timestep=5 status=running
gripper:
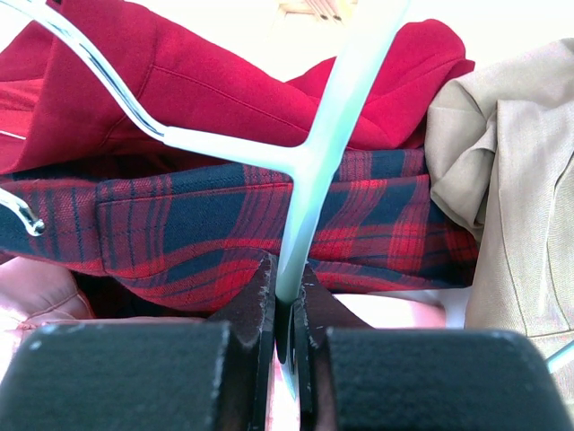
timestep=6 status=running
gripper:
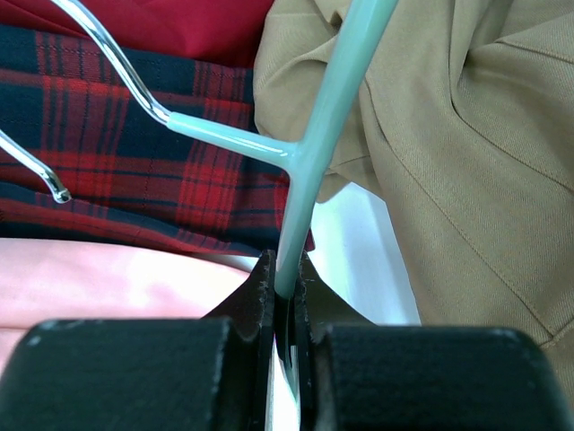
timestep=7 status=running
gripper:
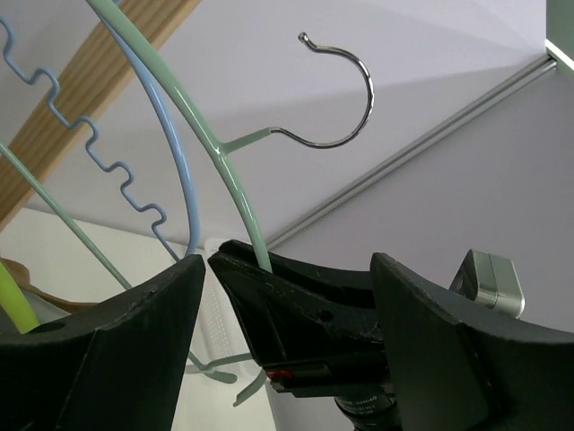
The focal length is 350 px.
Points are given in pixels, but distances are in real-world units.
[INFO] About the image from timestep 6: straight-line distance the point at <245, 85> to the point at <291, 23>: 6.0cm
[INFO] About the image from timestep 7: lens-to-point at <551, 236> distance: 71.6cm
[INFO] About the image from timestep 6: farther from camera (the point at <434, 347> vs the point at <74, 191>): the point at <74, 191>
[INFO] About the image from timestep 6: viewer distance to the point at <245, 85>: 24.8cm
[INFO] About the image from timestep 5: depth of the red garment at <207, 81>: 19.1cm
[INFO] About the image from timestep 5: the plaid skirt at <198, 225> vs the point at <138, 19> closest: the point at <138, 19>
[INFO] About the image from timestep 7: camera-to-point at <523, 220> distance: 75.2cm
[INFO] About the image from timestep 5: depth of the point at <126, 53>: 16.4cm
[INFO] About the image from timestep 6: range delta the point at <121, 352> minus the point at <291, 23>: -22.6cm
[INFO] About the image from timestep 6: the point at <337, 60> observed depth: 7.1cm
